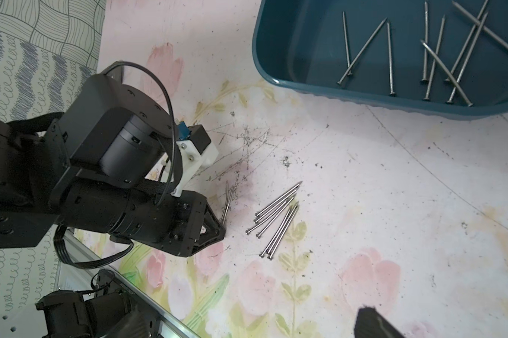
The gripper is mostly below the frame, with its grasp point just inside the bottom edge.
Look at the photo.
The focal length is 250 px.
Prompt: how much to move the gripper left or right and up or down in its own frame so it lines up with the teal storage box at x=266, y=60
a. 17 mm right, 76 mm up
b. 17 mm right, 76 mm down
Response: a

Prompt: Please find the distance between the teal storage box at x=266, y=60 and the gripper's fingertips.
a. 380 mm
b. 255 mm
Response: b

